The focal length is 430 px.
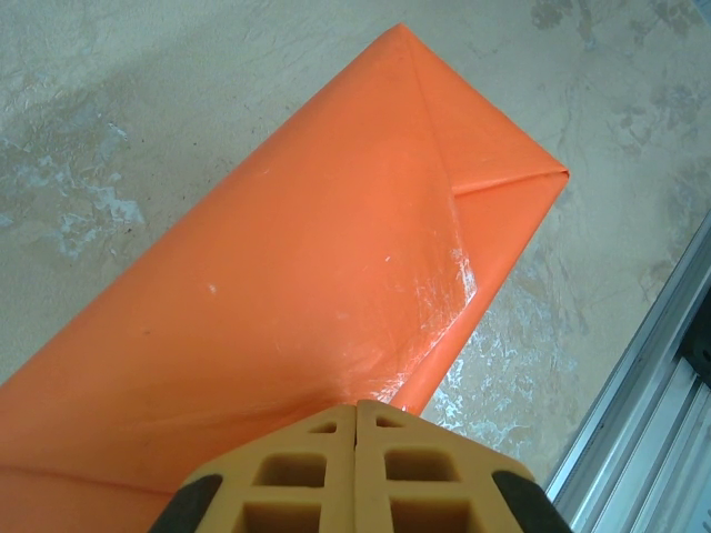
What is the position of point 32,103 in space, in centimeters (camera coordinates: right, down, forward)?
(-16.2, -8.1, 21.7)

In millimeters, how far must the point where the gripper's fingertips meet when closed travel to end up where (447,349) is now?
26

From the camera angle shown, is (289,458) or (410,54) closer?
(289,458)

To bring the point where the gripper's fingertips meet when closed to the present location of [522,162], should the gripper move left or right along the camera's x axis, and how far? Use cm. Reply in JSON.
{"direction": "right", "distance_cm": 4.5}

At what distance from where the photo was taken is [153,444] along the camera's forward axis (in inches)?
3.21

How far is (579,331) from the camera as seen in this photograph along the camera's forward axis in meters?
0.322

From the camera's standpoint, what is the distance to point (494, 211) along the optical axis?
109mm

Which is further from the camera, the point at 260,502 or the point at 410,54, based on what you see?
the point at 410,54

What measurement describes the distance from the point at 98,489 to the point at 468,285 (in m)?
0.087

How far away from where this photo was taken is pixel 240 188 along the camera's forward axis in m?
0.096

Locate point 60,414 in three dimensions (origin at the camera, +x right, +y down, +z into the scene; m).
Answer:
(-0.054, 0.028, 0.079)

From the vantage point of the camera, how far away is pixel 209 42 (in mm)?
256

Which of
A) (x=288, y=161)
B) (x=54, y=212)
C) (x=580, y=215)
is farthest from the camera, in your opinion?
(x=580, y=215)

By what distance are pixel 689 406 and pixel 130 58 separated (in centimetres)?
47.5

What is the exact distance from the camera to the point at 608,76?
38.5 centimetres

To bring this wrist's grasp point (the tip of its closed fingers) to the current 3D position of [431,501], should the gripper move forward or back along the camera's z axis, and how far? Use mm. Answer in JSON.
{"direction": "back", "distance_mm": 36}

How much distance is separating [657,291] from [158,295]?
0.404 metres

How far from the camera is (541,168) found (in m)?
0.115

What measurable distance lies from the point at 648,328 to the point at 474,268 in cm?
32.9

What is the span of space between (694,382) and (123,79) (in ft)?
1.556

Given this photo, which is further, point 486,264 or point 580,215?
point 580,215

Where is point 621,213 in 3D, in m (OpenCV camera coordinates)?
(0.227, -0.042, 0.361)

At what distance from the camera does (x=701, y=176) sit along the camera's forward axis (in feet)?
1.343

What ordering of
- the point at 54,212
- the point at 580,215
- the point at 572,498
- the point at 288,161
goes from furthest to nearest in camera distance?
the point at 580,215 > the point at 572,498 > the point at 54,212 > the point at 288,161

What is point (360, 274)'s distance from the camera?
9.6 cm

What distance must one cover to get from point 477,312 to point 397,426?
1.48 inches

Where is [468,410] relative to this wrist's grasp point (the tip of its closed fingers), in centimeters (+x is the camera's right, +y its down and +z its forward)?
(7.5, 6.0, 18.4)
